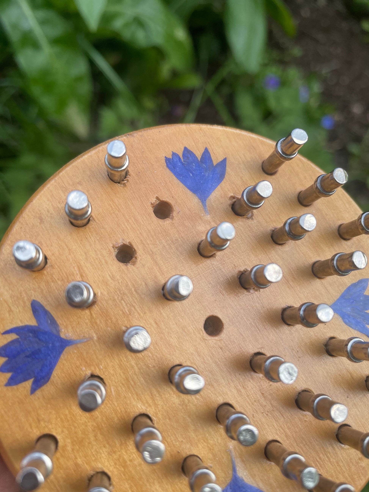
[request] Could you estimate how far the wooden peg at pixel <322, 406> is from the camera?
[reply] 17.2 centimeters
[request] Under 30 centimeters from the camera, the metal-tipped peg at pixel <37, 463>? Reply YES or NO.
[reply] YES
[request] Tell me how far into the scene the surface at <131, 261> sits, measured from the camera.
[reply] 18.0 centimeters
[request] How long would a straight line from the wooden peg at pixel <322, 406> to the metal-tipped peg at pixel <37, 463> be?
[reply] 8.8 centimeters
